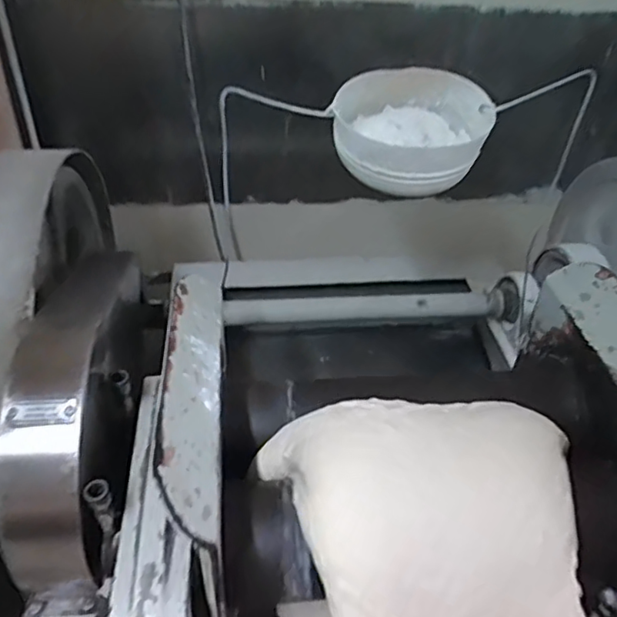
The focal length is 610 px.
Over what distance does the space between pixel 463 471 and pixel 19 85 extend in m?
0.97

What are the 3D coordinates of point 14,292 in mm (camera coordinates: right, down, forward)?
(-325, -18, 673)

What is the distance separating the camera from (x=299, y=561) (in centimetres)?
58.2

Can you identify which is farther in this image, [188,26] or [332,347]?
[332,347]

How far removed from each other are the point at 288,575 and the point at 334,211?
37.72 inches

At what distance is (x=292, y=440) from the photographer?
61.8 centimetres

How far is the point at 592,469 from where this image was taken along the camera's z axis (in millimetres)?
699

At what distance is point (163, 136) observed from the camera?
127.9cm

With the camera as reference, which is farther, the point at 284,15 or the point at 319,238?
the point at 319,238

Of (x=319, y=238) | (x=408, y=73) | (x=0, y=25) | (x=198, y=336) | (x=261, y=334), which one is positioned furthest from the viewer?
(x=319, y=238)

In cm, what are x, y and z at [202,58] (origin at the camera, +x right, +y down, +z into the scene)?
(-20.1, -47.4, 113.8)

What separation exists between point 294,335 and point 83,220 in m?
0.47

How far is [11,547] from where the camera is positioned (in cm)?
58.6

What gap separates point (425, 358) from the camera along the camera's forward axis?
133.5 centimetres

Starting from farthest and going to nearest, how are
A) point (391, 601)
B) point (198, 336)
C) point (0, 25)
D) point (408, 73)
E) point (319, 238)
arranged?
1. point (319, 238)
2. point (0, 25)
3. point (408, 73)
4. point (198, 336)
5. point (391, 601)

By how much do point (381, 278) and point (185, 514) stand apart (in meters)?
0.75

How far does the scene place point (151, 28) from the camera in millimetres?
1101

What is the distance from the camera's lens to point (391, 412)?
62.2 cm

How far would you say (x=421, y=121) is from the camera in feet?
2.53

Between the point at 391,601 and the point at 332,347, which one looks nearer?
the point at 391,601

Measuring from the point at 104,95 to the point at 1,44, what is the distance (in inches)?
9.71

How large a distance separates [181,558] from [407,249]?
3.510ft

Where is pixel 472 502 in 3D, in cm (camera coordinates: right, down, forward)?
(15.0, 17.7, 57.4)
